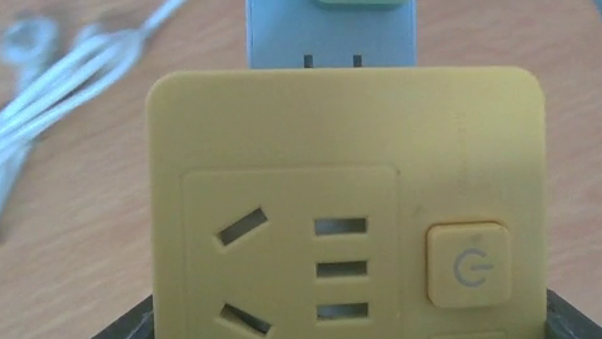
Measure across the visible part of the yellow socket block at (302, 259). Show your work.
Real span: about 5.8 cm
Edge pixels: (155, 261), (545, 257)
Span in the image = sqrt((545 - 155)^2 + (261 - 257)^2) = 390 px
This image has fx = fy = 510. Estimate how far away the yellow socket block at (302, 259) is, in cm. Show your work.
Depth = focal length * real span / span in the image = 510 * 5.8 / 390 = 7.6 cm
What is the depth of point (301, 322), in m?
0.073
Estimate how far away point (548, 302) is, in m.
0.082
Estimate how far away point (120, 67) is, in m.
0.318
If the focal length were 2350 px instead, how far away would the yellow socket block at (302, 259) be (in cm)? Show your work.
Depth = focal length * real span / span in the image = 2350 * 5.8 / 390 = 34.9 cm
